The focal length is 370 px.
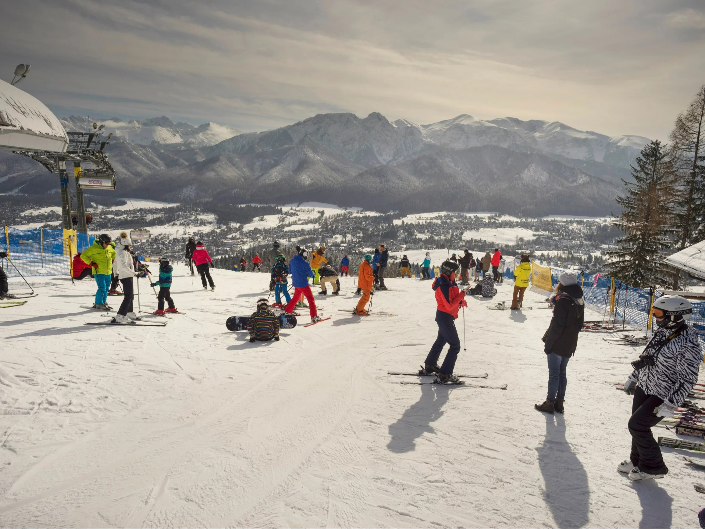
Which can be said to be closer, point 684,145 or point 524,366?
point 524,366

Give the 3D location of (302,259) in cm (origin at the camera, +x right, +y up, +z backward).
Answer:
(-132, 12, -967)

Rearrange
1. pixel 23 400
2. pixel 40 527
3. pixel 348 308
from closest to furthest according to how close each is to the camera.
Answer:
1. pixel 40 527
2. pixel 23 400
3. pixel 348 308

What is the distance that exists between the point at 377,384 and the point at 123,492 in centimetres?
366

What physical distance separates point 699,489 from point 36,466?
6520 millimetres

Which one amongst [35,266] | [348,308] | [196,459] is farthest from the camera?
[35,266]

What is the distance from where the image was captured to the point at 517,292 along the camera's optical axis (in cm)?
1257

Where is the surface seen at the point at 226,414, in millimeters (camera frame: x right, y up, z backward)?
(-1691, -2004, -4879)

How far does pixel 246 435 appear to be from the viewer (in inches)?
172

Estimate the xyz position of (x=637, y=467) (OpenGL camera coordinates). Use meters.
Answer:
(2.87, -2.04, -3.68)

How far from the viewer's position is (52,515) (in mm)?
3104

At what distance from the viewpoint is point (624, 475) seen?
147 inches

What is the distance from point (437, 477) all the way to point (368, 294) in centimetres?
762

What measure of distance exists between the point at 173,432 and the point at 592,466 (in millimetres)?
4766

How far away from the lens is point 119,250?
843cm

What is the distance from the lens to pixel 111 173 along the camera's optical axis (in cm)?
2931

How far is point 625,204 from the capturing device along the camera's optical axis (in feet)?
74.0

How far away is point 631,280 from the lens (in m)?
20.5

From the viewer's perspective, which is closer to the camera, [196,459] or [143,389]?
[196,459]

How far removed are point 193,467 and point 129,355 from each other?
144 inches

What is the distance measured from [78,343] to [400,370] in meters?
6.06

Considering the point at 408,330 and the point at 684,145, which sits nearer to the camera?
the point at 408,330

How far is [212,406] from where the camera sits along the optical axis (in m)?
5.09
